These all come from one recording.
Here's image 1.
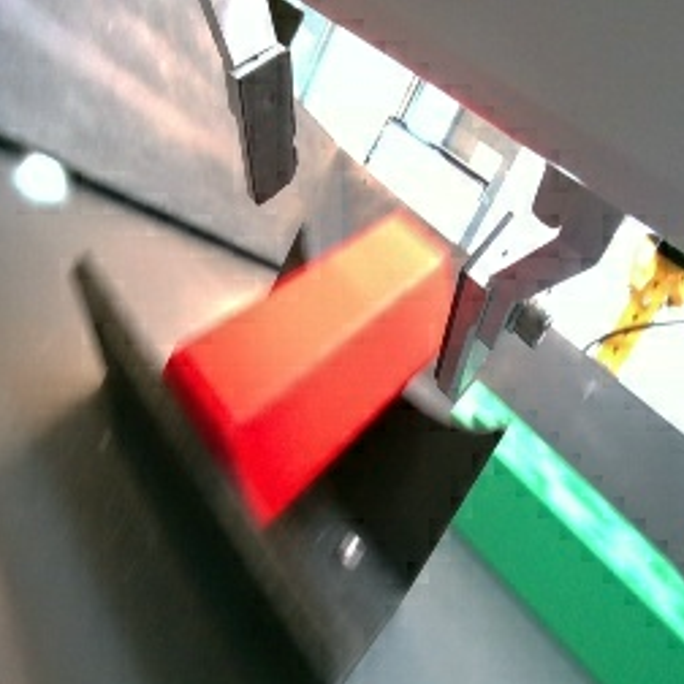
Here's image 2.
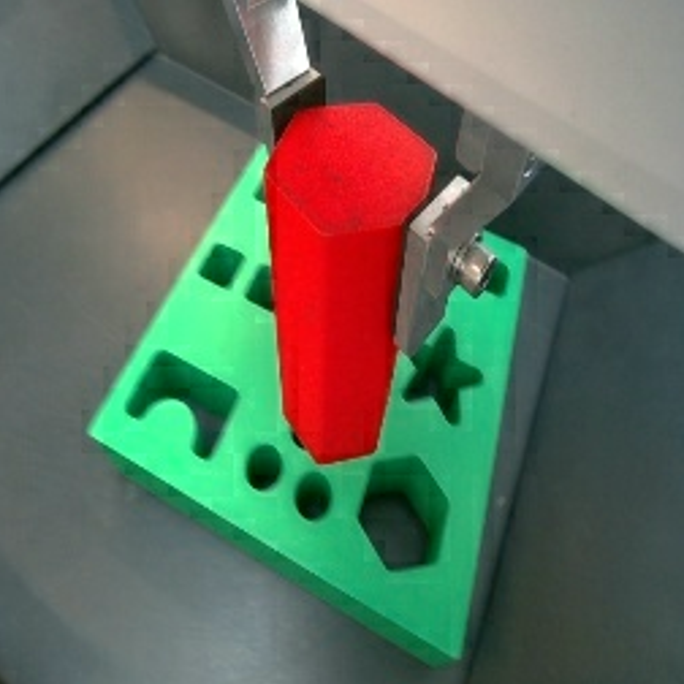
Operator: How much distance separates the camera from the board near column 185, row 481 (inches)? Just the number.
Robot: 9.5
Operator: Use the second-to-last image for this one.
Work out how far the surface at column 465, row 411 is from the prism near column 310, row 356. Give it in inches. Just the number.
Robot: 8.4
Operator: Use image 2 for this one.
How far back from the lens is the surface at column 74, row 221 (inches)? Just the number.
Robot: 15.0
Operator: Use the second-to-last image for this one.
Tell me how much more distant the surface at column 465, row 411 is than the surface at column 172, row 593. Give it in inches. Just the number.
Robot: 7.6
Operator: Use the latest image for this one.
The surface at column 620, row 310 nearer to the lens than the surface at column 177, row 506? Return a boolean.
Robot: False
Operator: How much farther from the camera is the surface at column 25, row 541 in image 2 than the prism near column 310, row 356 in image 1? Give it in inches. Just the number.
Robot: 5.7
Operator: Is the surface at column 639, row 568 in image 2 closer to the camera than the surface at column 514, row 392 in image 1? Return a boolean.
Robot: True
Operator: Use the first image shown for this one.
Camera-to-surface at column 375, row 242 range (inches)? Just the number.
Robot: 6.3
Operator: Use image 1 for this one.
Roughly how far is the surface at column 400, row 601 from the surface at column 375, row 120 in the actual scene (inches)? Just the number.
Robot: 77.3
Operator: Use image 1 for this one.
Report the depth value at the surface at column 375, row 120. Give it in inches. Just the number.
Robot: 76.5
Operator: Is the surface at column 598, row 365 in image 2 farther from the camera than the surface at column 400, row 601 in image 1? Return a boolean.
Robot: True
